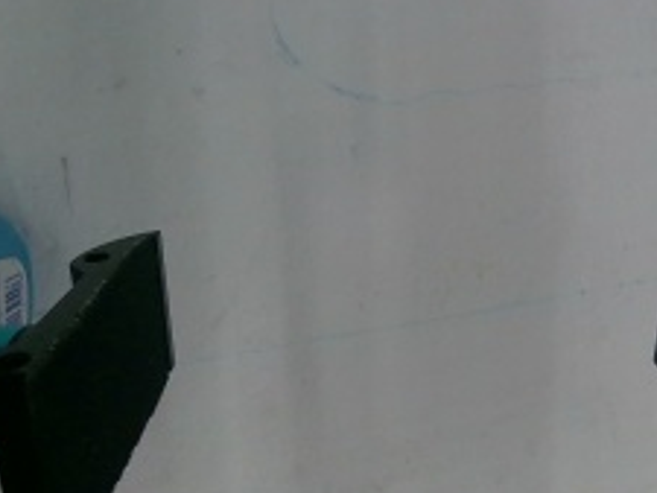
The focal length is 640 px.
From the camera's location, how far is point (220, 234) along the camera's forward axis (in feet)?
0.633

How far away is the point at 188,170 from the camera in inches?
7.42

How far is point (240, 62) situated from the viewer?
18.6 cm

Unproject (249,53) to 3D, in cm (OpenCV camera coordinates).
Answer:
(-2.3, -5.7, 18.6)

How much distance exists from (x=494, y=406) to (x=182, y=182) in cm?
12.8

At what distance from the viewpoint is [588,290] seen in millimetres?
217

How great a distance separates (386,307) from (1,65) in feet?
0.437

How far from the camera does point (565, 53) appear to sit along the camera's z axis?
0.203 meters

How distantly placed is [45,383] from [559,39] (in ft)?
0.618

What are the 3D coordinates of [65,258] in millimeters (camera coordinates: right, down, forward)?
(-76, 3, 187)

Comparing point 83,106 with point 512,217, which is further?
point 512,217

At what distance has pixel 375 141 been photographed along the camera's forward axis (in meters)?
0.197

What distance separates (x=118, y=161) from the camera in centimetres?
18.5

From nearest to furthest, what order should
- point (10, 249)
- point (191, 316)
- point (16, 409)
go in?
point (16, 409)
point (10, 249)
point (191, 316)

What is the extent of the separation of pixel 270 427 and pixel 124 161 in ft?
0.308

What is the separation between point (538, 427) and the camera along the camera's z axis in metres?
0.222

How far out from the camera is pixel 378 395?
210mm

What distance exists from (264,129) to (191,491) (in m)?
0.116

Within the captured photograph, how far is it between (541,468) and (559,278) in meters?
0.068

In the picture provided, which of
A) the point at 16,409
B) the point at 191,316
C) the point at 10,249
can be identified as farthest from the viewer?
the point at 191,316

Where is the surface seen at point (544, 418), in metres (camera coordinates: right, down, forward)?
(0.076, 0.060, 0.221)

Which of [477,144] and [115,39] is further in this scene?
[477,144]
